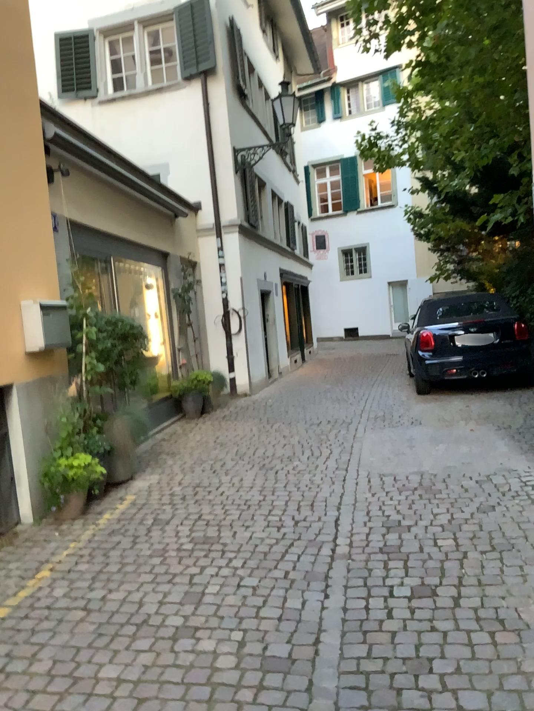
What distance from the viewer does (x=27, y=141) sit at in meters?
4.36

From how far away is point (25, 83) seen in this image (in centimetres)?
439

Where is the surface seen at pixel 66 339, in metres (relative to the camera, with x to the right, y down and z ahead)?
(-1.53, -0.07, 4.58)

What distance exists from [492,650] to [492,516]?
1.42m

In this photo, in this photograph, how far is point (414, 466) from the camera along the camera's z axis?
487 cm

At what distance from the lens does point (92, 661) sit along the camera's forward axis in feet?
7.93

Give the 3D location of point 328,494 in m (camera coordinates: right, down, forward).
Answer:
(0.46, 1.09, 4.40)

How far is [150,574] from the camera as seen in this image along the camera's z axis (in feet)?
10.5

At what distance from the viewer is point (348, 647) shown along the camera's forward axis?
7.80ft

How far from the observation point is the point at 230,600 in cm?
284

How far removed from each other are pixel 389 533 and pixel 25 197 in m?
3.41

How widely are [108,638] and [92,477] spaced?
1.86 meters

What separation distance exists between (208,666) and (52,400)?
2.62 meters

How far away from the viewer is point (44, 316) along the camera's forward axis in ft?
14.3

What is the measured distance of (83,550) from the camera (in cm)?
362

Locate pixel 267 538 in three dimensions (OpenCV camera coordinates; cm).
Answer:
(1, 116, 360)

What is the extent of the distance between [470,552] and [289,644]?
1.21 meters
